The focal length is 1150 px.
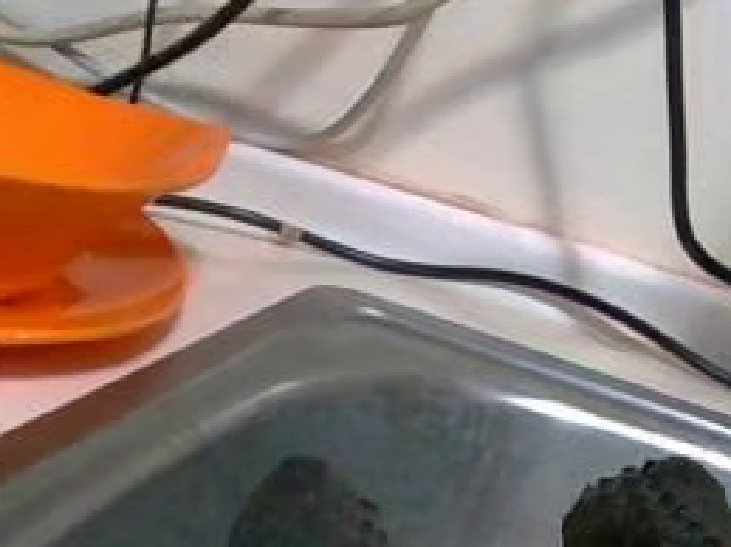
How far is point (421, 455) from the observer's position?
1.341 feet

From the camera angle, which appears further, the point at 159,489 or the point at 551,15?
the point at 551,15

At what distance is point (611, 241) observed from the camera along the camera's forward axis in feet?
1.697

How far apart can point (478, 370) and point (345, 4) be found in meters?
0.198

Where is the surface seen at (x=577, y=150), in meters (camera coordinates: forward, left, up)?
(0.516, -0.097, 0.055)

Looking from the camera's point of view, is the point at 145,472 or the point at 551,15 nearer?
the point at 145,472

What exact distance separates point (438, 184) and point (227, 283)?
5.11 inches

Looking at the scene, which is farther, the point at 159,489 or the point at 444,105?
the point at 444,105

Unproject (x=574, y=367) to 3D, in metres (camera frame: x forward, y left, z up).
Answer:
(0.445, -0.084, -0.038)

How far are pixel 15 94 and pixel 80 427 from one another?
188 mm

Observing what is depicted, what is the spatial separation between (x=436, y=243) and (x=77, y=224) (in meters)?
0.224

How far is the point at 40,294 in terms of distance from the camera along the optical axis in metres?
0.381

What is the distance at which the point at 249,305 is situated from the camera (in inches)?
17.40

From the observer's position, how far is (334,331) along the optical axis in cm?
43.3

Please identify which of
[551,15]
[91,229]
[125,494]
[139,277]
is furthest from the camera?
[551,15]

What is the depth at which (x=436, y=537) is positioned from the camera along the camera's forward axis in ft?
1.363

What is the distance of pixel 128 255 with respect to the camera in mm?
427

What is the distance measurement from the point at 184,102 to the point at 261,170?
0.172 feet

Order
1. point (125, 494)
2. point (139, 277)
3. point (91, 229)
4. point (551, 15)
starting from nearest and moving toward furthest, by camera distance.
point (125, 494) → point (91, 229) → point (139, 277) → point (551, 15)

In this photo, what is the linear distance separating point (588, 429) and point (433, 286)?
4.89 inches

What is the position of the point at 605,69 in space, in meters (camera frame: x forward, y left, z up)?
(0.506, -0.107, 0.090)

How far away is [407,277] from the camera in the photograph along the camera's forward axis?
521 millimetres

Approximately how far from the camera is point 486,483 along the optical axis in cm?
41.6
